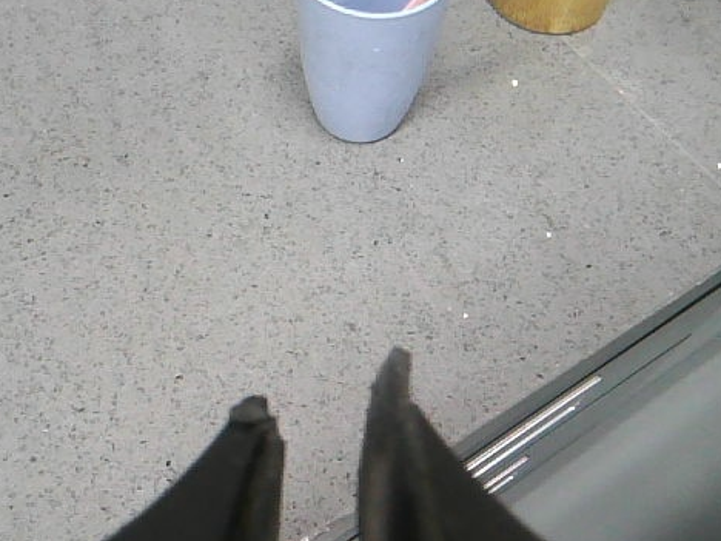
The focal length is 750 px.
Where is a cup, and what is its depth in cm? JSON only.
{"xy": [367, 51], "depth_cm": 36.5}
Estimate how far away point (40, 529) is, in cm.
33.1
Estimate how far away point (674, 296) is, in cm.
40.1
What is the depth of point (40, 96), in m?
0.455
